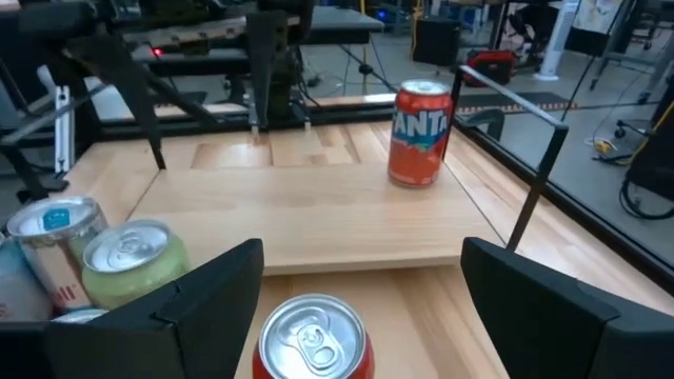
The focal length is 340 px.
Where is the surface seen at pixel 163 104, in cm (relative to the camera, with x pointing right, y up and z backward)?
(-38.1, 19.5, -75.8)

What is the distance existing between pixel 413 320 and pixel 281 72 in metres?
0.51

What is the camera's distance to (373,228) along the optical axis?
36.8 centimetres

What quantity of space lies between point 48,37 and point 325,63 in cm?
364.0

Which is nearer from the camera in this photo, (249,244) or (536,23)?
(249,244)

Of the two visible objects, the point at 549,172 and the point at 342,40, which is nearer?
the point at 549,172

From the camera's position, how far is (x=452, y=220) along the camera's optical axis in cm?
38.2

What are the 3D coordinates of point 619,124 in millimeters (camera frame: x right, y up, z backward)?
(2203, 521, -2613)

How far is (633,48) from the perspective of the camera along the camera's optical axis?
3893 mm

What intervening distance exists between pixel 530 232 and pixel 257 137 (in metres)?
0.49

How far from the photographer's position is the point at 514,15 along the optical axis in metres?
3.87

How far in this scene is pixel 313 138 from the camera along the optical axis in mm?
668

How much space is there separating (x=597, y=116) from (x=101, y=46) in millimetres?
3781

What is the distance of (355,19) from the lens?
110.9cm

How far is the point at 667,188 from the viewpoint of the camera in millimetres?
1810

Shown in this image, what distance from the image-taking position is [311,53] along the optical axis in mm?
3719

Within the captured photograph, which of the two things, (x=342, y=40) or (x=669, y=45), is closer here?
(x=342, y=40)
